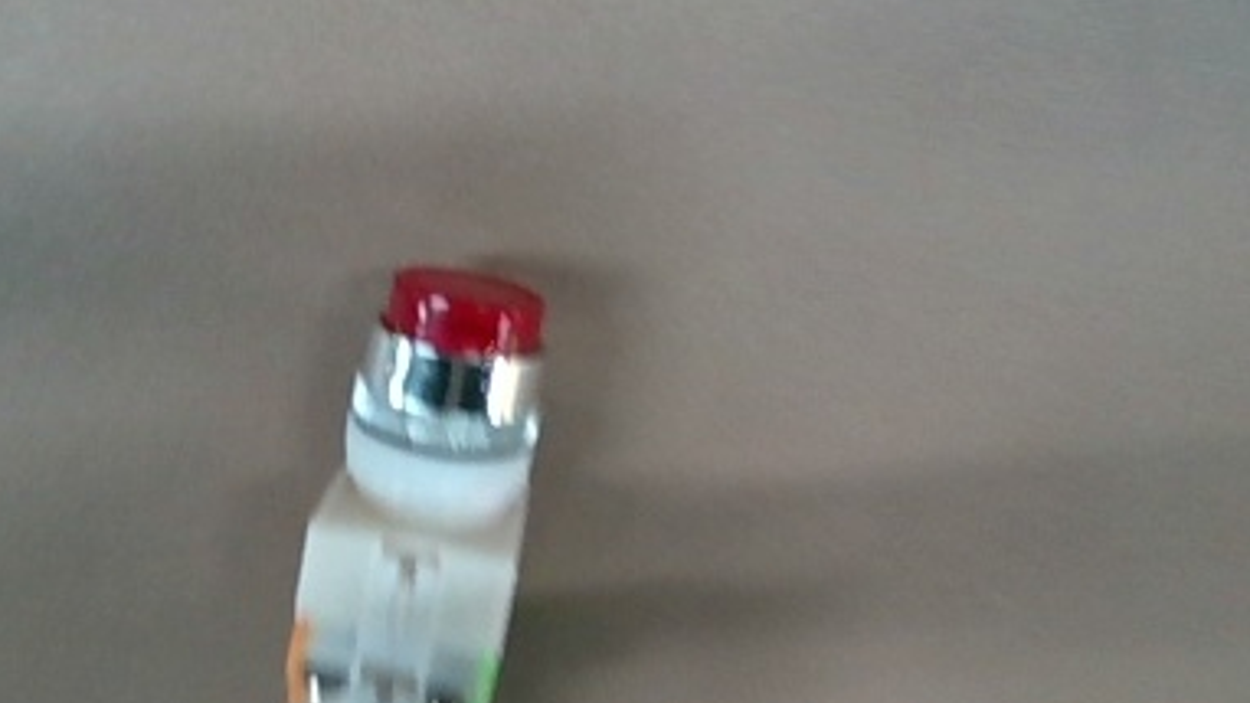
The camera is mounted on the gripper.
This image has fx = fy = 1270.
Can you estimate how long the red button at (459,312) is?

0.022m

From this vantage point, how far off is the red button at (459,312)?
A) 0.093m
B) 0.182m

B

